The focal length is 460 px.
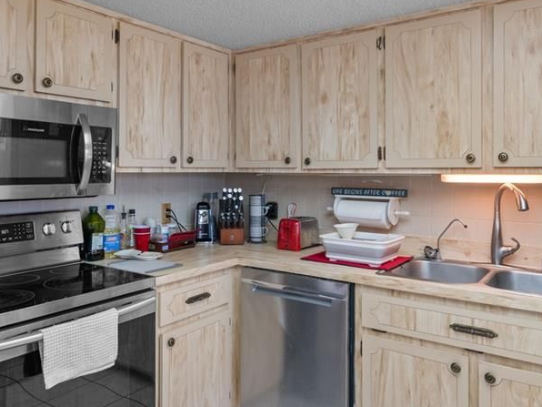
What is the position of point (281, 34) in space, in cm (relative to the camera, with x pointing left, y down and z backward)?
(-6, -95, -254)

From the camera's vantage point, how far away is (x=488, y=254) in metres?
2.35

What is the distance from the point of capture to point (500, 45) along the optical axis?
6.57 feet

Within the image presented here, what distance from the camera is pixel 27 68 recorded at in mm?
1851

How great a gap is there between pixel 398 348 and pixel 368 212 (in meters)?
0.80

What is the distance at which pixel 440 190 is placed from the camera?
2491 mm

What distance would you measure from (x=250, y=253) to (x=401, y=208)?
88cm

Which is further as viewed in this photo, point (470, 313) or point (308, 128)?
point (308, 128)

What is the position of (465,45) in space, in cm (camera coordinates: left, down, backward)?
(-88, -72, -209)

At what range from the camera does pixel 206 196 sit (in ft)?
10.1

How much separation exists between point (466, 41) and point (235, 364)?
1964 mm

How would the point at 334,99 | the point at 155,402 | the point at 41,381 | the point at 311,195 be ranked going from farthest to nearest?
1. the point at 311,195
2. the point at 334,99
3. the point at 155,402
4. the point at 41,381

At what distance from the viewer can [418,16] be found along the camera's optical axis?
86.0 inches

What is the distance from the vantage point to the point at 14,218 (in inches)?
81.0

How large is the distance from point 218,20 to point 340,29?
66 centimetres

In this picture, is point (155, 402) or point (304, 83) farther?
point (304, 83)

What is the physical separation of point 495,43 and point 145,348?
201 cm

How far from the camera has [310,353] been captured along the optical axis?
2.22 meters

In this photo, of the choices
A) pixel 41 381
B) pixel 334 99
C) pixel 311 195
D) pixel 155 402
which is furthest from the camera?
pixel 311 195

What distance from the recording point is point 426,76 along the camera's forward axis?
220cm

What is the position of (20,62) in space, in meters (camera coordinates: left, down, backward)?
(1.02, -0.58, -1.82)

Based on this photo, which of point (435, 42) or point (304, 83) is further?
point (304, 83)

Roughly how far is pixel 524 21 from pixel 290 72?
1190 mm
